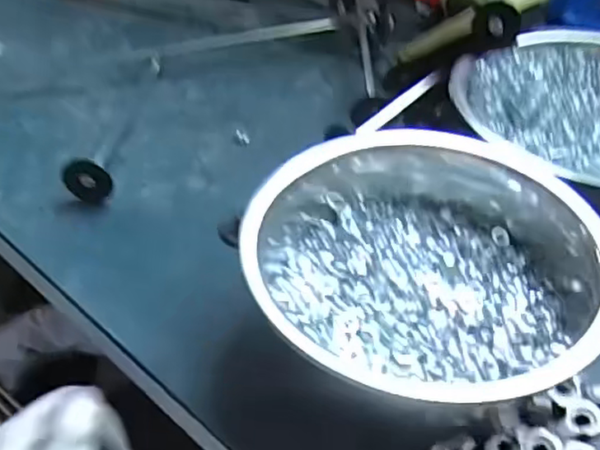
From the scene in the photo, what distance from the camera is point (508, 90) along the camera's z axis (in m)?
0.437

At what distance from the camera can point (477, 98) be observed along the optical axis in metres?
0.425

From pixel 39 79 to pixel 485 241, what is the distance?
41.7 cm

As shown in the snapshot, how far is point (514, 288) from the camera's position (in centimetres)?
35.1

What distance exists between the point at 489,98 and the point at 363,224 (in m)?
0.127

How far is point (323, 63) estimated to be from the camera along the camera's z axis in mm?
582

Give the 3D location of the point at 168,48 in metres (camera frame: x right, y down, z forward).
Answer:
(-0.126, -0.169, 0.599)

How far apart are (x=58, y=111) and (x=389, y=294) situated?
339 millimetres

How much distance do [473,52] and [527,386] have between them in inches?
10.65

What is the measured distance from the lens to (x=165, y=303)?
37.6cm

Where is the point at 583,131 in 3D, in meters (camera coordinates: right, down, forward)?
(0.182, -0.060, 0.415)

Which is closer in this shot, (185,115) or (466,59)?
(466,59)

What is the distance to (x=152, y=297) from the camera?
38.0cm

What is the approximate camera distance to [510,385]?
0.917 ft

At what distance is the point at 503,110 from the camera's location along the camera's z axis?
423mm

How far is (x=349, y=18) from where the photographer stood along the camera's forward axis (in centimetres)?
61.5

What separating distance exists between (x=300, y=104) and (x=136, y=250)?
211mm

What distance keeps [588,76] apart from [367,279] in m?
0.243

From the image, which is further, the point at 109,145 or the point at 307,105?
the point at 307,105

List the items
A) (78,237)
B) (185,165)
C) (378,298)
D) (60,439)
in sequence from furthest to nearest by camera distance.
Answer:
1. (185,165)
2. (78,237)
3. (378,298)
4. (60,439)

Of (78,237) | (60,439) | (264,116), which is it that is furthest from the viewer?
(264,116)

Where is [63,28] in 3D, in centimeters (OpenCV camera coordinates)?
(-24.3, -20.1, 63.7)

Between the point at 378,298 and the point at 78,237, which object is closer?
the point at 378,298
